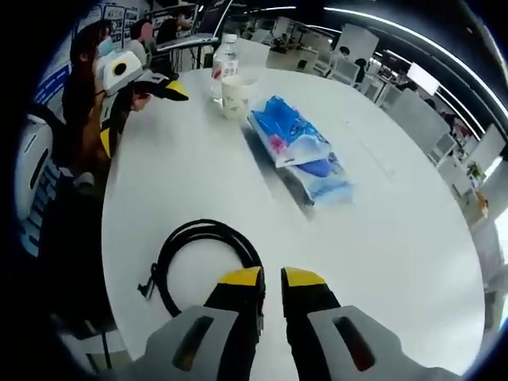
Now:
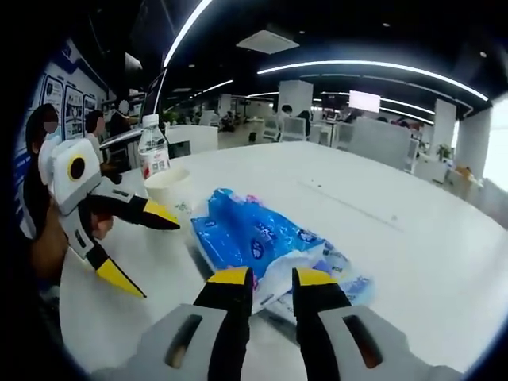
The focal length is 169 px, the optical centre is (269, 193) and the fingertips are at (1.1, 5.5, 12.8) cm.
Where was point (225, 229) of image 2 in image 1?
[274, 120]
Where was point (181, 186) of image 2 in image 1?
[251, 87]
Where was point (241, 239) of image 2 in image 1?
[284, 126]
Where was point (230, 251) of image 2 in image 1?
[276, 131]
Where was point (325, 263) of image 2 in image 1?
[328, 165]
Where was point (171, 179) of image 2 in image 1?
[243, 82]
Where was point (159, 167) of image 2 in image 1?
[230, 72]
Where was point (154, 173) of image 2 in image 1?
[226, 75]
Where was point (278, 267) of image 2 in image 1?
[302, 142]
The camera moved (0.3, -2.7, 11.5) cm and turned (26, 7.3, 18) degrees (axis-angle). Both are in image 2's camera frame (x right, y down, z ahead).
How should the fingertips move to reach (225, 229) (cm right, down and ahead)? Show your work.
Match in image 1: (274, 120)
Lens distortion: too large to triangulate
Depth by eye ~ 17.2 cm
Right of the camera ~ -4.8 cm
Down from the camera ~ 3.8 cm
From the fingertips = (right, down, depth) - fingertips = (-4.8, 3.8, 17.2) - (1.1, 5.5, 12.8) = (-5.9, -1.7, 4.4) cm
Between the fingers? no
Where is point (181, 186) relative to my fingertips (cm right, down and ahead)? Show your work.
Match in image 1: (251, 87)
Lens distortion: large, but it mostly cancels out here
With the camera's turn undone = (251, 87) rotated by (-26, -7.3, -18) degrees = (216, 185)
Parallax in x = 216 - 181 = 35 px
Pixels from centre = 216 - 269 = -53 px
Depth = (focal length * move right - pixels from centre * move ahead) / parallax = (169 * 0.3 - (-53) * 11.5) / 35 = (50.7 - (-609.5)) / 35 = 660.2 / 35 = 18.9 cm
Right of the camera ~ -11.0 cm
Down from the camera ~ -1.0 cm
From the fingertips = (right, down, depth) - fingertips = (-11.0, -1.0, 18.9) - (1.1, 5.5, 12.8) = (-12.1, -6.5, 6.1) cm
Between the fingers? no
